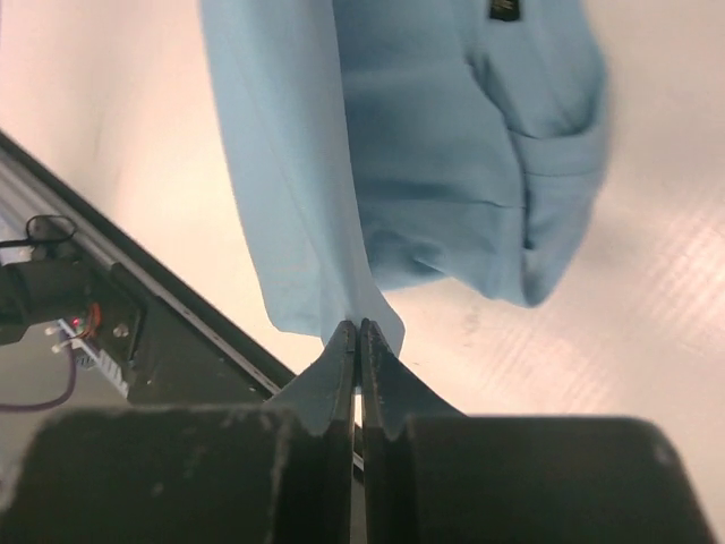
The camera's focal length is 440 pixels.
Give me the direct distance from the spot at 220,235 to the shirt at 431,159. Report lengths in m.
about 0.187 m

Compute the norm of the vector from the spot at 674,298 to the spot at 431,419. Report lengths in m.
about 0.228 m

I need to know which is nearer the camera, the spot at 431,419 or the shirt at 431,159.
the spot at 431,419

Work out how far the spot at 412,389 is from the camera's viewpoint. Report lengths in m.
about 0.089 m

Which is farther out, the spot at 220,235 or the spot at 589,231?
the spot at 220,235

